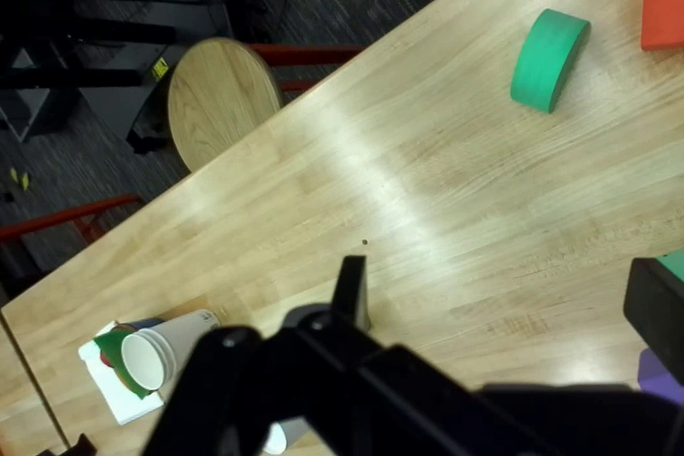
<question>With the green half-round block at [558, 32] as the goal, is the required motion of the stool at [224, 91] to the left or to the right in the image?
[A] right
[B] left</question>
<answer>A</answer>
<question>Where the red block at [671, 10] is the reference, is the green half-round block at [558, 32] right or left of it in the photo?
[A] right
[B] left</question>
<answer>B</answer>
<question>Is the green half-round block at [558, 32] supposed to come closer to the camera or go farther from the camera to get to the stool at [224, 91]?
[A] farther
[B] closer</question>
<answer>A</answer>
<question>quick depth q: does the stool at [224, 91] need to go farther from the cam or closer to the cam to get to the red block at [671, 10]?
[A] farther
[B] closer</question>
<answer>B</answer>
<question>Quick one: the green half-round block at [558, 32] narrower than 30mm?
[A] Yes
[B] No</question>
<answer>B</answer>
